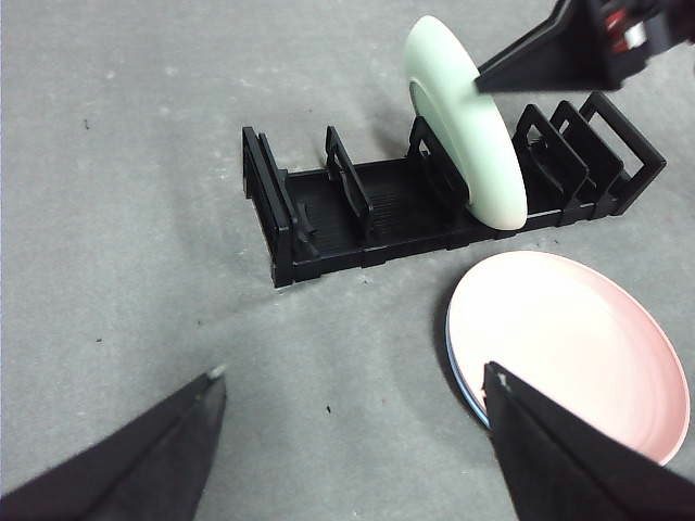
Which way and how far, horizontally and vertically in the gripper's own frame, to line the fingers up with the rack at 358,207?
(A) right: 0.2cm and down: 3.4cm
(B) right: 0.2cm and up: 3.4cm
(A)

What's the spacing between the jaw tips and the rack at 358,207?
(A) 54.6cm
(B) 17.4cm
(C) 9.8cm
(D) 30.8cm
(D)

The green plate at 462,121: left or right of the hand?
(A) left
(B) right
(B)

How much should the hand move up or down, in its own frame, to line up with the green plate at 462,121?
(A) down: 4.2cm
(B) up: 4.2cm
(B)

